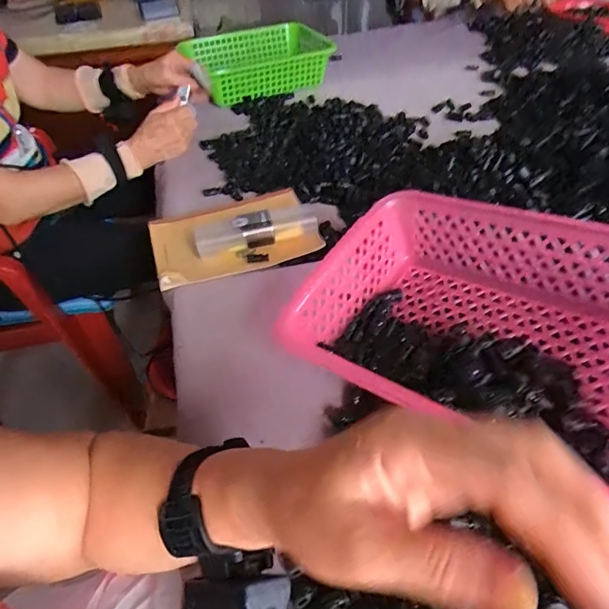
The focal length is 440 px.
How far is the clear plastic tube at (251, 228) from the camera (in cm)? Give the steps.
Endpoints: (193, 234), (319, 229)
True span ≈ 16.1 cm
Apparent span = sqrt((319 - 193)^2 + (234 - 229)^2) = 126 px
Distance = focal length * true span / apparent span = 440 * 16.1 / 126 = 56.2 cm
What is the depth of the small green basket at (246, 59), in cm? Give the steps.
Endpoints: (201, 71), (337, 48)
True span ≈ 29.1 cm
Apparent span = sqrt((337 - 201)^2 + (71 - 48)^2) = 138 px
Distance = focal length * true span / apparent span = 440 * 29.1 / 138 = 92.8 cm
